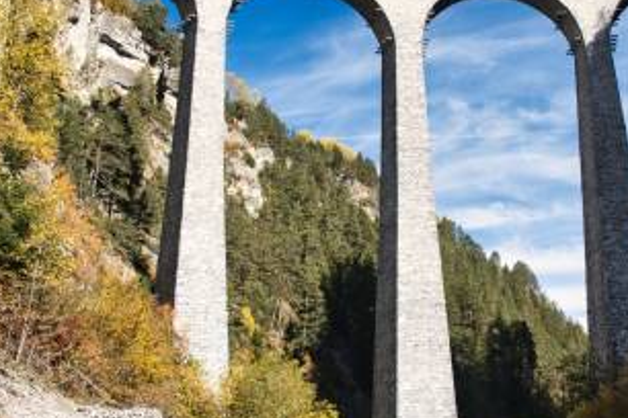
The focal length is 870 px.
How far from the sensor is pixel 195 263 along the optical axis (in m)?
22.1

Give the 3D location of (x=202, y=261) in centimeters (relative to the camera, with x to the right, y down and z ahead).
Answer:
(-280, 131, 2217)

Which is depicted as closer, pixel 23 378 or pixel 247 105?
pixel 23 378

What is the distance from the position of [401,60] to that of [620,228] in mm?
8386

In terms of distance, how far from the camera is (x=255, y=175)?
5891 centimetres

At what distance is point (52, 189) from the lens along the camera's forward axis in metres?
18.3

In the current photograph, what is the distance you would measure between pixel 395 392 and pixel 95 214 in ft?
46.6

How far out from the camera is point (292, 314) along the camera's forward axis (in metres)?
45.5

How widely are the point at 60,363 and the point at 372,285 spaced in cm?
3666

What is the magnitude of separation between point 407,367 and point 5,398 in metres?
12.8

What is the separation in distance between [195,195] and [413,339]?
6939mm

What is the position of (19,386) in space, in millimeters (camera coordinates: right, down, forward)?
(-4418, 2661, 13465)

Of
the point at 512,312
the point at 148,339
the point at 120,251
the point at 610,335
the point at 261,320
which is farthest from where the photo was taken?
the point at 512,312

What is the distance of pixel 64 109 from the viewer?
34.2m

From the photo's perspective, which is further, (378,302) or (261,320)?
(261,320)

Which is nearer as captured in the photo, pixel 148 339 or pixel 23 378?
pixel 23 378

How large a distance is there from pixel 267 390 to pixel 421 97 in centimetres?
1327

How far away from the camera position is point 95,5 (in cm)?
4132

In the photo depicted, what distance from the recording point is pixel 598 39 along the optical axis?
28.0 m

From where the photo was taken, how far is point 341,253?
171 feet

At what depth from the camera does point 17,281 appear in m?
15.6

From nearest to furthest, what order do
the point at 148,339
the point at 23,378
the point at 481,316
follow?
the point at 23,378, the point at 148,339, the point at 481,316

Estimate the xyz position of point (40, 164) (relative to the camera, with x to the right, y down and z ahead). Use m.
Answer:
(-6.98, -1.14, 22.61)
